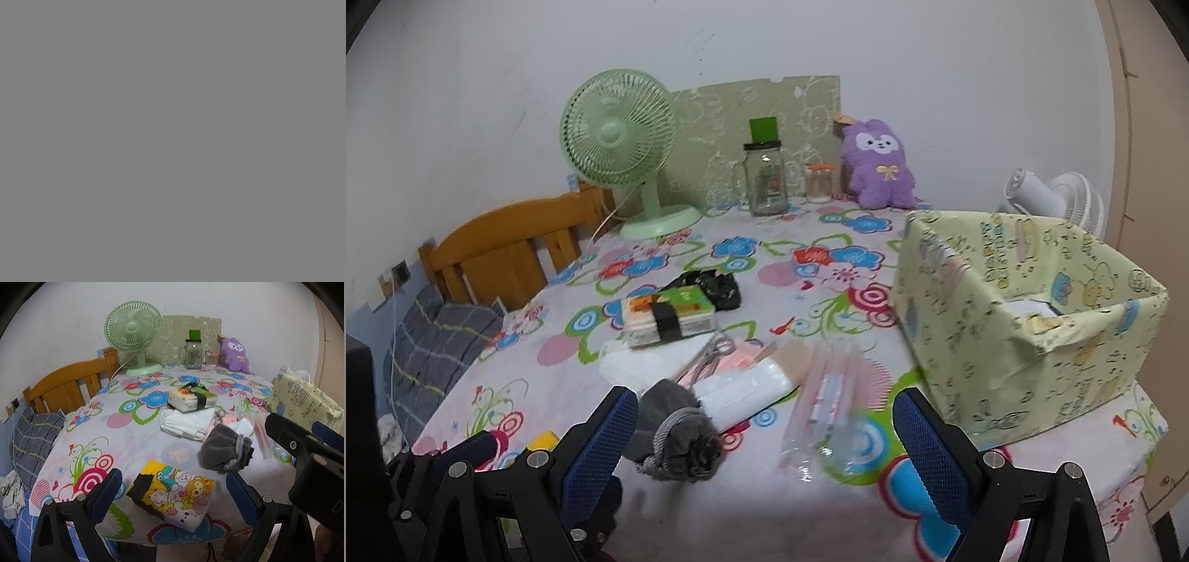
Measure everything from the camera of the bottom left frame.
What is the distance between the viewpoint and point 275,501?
0.11 metres

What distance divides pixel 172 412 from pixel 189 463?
0.283 feet

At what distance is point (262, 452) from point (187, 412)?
13.4 cm

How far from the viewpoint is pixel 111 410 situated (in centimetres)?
28.2

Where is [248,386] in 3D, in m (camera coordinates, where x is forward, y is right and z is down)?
(0.379, 0.257, -0.157)

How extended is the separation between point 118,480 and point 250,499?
0.10 metres

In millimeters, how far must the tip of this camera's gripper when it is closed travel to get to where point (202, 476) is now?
42

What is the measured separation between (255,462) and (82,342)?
893 mm

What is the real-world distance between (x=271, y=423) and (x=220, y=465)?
78mm

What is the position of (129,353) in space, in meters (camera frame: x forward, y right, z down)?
(0.586, -0.235, -0.420)

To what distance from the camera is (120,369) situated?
62.5cm

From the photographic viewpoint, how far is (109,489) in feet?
0.28

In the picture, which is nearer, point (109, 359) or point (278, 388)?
point (278, 388)

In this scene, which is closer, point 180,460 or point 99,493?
point 99,493

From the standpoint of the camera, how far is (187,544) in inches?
3.81

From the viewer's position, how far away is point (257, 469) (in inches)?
5.74

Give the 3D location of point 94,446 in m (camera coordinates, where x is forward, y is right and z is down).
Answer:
(0.192, -0.132, 0.022)

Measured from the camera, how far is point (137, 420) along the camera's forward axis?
0.24 metres

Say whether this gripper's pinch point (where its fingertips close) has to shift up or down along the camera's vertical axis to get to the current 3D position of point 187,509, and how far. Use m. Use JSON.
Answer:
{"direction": "down", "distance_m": 0.027}

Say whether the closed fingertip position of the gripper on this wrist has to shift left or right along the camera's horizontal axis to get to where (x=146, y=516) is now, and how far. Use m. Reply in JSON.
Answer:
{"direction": "left", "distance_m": 0.027}

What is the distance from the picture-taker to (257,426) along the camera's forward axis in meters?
0.21

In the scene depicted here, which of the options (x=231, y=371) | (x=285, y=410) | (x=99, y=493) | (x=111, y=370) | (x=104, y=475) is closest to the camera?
(x=99, y=493)

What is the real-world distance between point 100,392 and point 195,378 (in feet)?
1.09

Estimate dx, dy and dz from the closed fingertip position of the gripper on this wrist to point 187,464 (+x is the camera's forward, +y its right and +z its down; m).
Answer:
(0.032, 0.017, 0.005)

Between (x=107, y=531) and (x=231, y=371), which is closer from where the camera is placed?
(x=107, y=531)

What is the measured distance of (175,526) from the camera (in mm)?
104

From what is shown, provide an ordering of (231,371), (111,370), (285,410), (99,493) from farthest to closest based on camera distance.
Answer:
1. (111,370)
2. (231,371)
3. (285,410)
4. (99,493)
